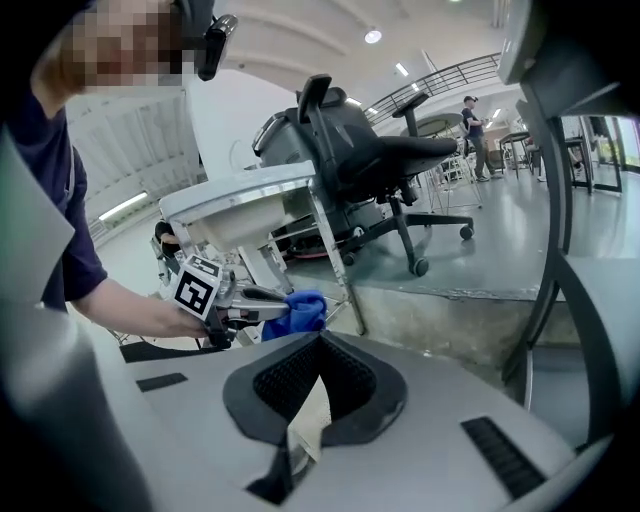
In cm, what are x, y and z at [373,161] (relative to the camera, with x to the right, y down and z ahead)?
(14.8, -27.8, 37.1)

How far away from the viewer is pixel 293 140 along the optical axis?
2.553ft

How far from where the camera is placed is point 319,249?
0.97m

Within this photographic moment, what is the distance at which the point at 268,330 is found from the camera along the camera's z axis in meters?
0.26

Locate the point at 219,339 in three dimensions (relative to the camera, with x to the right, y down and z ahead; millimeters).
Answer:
(-178, 140, 220)

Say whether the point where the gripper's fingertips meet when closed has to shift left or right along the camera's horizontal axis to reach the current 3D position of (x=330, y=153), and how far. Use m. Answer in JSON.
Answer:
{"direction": "right", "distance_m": 0.042}

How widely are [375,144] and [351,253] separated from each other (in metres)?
0.51

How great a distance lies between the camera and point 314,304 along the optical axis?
0.893 feet

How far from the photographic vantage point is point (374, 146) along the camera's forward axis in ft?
1.13

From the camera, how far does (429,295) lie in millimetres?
373

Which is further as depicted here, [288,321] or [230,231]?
[230,231]

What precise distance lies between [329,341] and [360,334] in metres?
0.69

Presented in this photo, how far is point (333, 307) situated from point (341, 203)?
0.61 meters

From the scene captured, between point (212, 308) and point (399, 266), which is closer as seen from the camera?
point (212, 308)

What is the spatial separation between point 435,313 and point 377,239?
647mm

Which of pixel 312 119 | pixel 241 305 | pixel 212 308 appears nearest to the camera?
pixel 212 308

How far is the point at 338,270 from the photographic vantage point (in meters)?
0.59

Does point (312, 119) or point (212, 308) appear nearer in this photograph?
point (212, 308)

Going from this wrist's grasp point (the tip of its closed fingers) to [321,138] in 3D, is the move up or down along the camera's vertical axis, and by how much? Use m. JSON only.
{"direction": "up", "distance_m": 0.489}

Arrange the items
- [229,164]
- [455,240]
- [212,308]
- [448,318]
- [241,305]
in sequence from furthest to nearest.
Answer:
[229,164]
[455,240]
[448,318]
[241,305]
[212,308]

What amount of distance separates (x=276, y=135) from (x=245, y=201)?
83.5 centimetres

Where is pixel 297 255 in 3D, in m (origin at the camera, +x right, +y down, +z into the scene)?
(-0.179, -0.036, 1.155)

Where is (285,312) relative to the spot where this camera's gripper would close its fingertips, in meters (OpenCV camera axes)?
(-0.055, 0.040, 0.151)

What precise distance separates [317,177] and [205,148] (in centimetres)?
83.5

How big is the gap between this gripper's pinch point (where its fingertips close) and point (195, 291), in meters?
0.19

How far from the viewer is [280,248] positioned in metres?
1.46

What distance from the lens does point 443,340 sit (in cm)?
39.3
